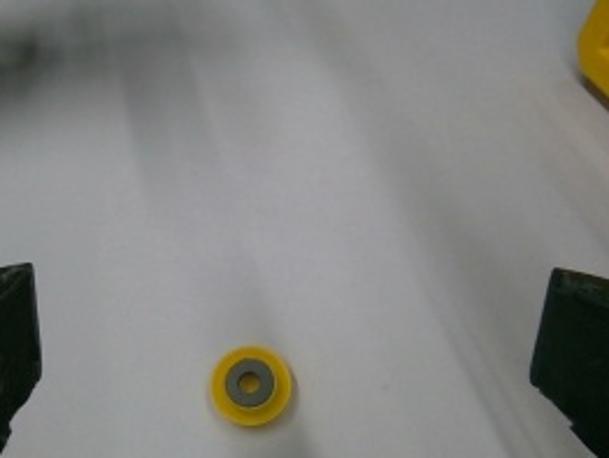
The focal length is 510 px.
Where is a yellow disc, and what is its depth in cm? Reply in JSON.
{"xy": [256, 414], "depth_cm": 17.9}
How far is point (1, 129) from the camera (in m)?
0.290
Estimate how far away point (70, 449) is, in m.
0.185
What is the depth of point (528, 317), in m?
0.195
